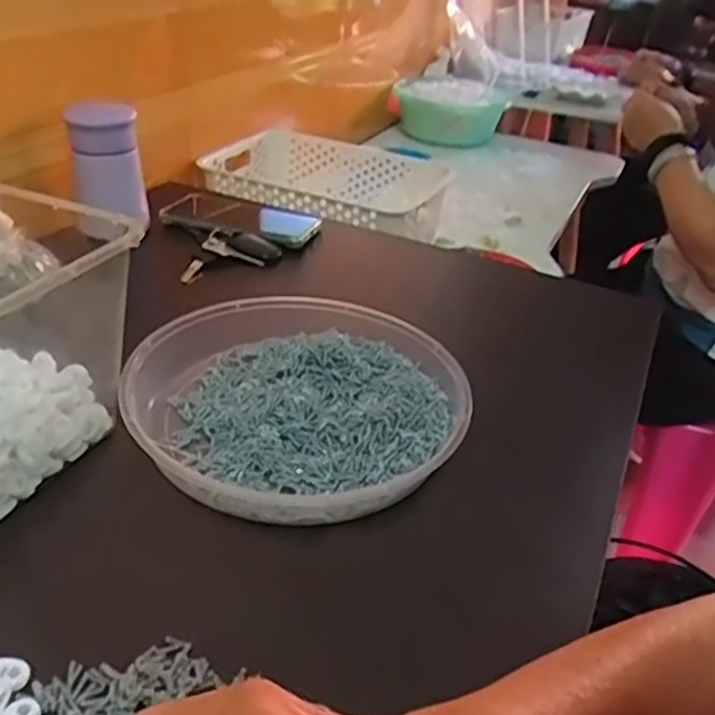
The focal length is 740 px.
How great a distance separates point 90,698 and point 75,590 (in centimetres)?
9.9

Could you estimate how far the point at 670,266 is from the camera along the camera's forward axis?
117.5 cm

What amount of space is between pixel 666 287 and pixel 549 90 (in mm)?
831

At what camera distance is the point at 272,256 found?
29.50 inches

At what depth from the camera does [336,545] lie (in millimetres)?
434

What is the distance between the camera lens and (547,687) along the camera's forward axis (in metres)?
0.30

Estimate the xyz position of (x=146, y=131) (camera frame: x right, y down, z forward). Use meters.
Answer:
(-0.278, -0.298, 0.971)

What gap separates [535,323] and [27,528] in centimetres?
51.1

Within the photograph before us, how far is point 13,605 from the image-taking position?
0.42m

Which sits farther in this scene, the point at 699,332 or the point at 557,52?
the point at 557,52

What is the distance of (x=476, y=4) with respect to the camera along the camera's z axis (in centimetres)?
208.5

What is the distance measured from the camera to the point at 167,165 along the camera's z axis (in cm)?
98.2

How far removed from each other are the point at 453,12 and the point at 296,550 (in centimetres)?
163.7

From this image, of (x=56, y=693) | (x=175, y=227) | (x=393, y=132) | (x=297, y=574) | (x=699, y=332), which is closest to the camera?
(x=56, y=693)

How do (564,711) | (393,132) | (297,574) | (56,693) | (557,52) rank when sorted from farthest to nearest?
1. (557,52)
2. (393,132)
3. (297,574)
4. (56,693)
5. (564,711)

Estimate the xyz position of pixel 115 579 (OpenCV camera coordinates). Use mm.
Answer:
(-140, 129, 426)

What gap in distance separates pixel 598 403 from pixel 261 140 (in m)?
0.65

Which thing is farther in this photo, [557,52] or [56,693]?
[557,52]

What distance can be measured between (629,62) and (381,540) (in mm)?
2408

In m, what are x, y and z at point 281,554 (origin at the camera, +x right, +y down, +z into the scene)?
(-0.044, 0.115, 0.428)

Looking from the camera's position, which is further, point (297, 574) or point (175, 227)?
point (175, 227)

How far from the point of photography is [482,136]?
5.060 ft

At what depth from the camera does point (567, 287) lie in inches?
30.20
